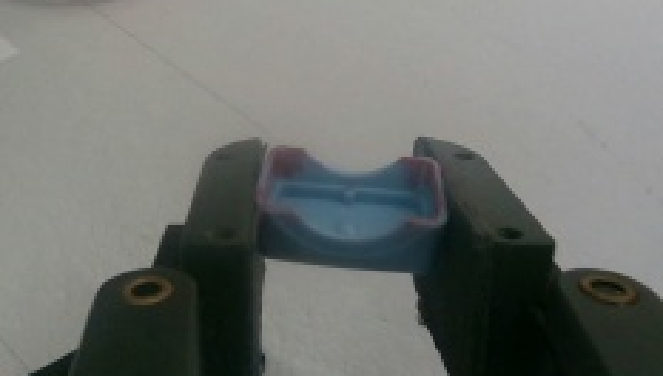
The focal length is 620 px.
Can you estimate how far point <371, 84> is from point <172, 135>? [m]
0.072 m
I want to know how far point <66, 257> is from the camera. [m]
0.146 m
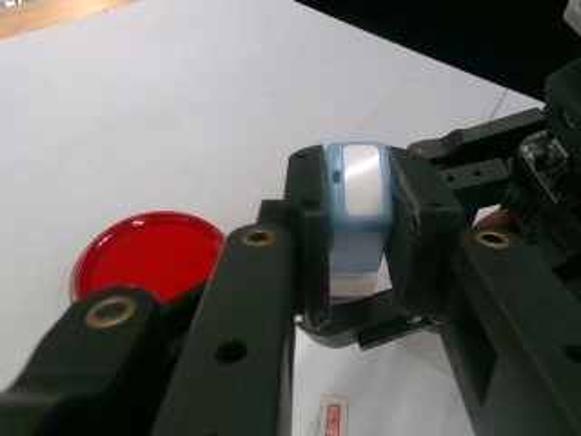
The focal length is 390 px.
Can you estimate how far point <434, 89> is from point <115, 49>? [m]
0.318 m
I want to know how far point <356, 251> is from the camera. [m]
0.104 m
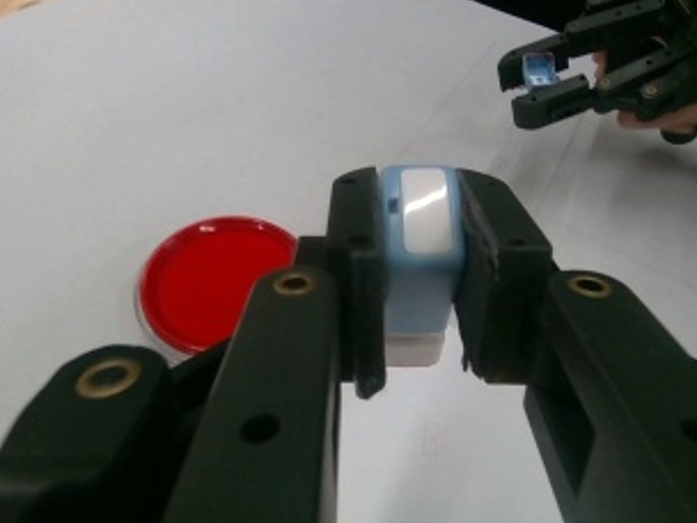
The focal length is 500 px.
Can you estimate how far point <3, 136> is from point <471, 404>? [m]
0.294 m
I want to know how far point <471, 404> is from the camera. [m]
0.213 m
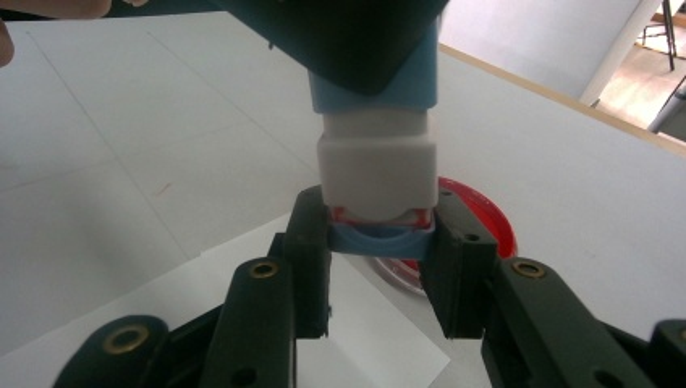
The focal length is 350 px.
Can you estimate how far point <652, 238> is from point <542, 99>? [m]
0.202 m
I want to know how far point <534, 49> is from the camera. [m]
1.459 m
